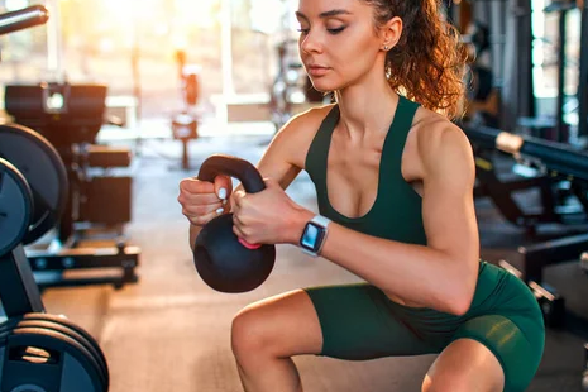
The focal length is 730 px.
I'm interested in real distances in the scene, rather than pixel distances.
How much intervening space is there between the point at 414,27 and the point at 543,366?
1.25 m

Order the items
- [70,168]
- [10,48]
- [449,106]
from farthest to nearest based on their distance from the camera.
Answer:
[10,48] > [70,168] > [449,106]

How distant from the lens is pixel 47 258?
298 centimetres

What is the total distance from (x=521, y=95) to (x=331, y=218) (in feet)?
17.7

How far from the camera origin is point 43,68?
832 cm

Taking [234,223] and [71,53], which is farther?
[71,53]

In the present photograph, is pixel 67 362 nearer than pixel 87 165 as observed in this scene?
Yes

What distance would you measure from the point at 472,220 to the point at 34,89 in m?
2.40

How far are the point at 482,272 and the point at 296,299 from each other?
12.8 inches

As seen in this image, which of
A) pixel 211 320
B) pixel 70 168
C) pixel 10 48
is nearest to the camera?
pixel 211 320

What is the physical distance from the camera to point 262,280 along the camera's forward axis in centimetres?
109

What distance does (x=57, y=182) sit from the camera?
2084 mm

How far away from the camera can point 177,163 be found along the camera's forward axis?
649 cm

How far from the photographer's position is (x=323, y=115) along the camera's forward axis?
4.58 ft

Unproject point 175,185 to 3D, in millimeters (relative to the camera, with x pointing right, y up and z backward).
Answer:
(-898, 82, -5505)

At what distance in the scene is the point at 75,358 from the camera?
4.85 ft

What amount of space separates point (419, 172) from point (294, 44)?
22.8ft

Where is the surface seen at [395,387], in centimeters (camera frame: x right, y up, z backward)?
(27, -52, -200)

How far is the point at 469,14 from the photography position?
8361 mm

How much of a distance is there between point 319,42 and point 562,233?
2.89 meters

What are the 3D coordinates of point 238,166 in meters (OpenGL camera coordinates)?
(-0.08, 0.04, -1.00)

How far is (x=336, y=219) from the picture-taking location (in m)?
1.26

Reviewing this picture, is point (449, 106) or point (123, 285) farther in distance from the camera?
point (123, 285)
